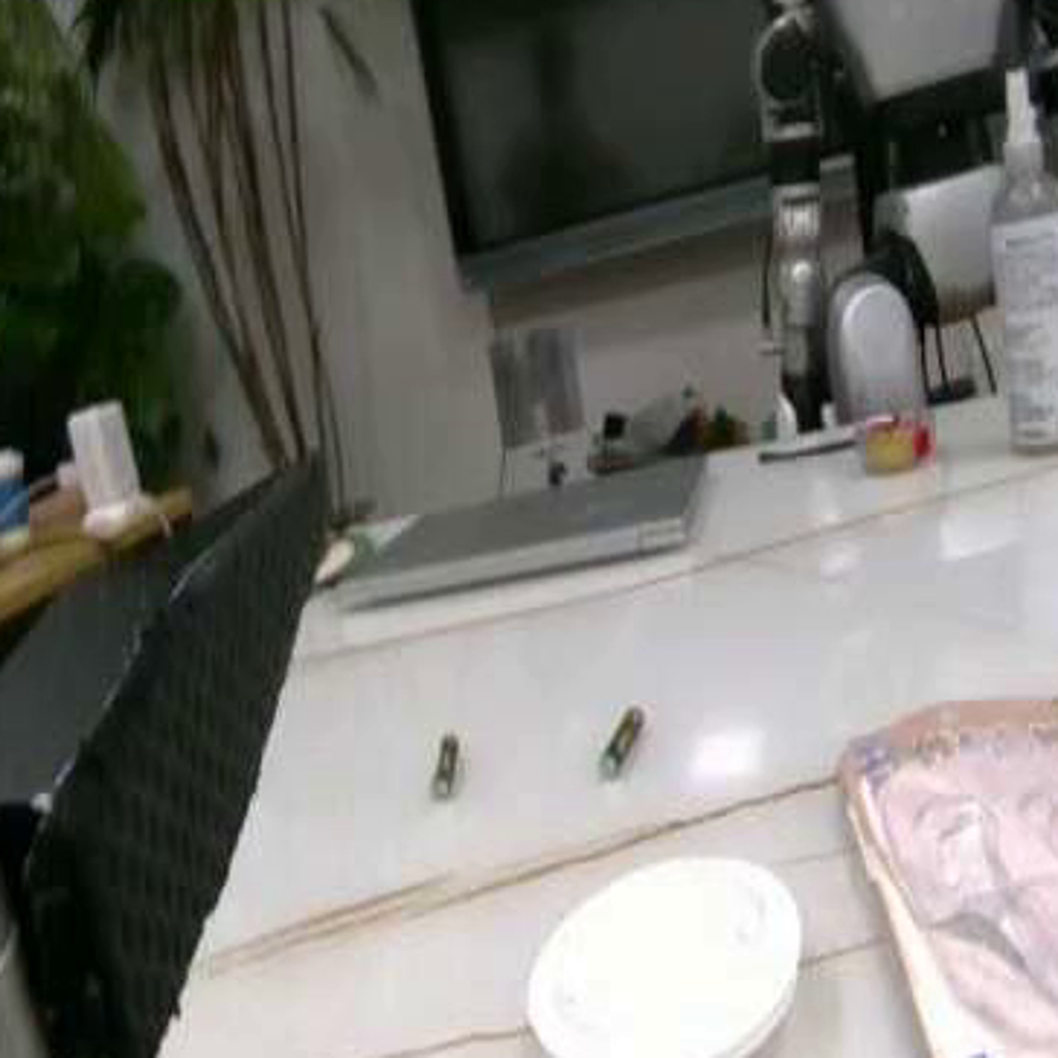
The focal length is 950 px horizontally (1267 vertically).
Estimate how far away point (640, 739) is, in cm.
49.9
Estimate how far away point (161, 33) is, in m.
2.409
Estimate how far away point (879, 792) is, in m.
0.396
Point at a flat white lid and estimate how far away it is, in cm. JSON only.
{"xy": [669, 969], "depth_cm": 34.0}
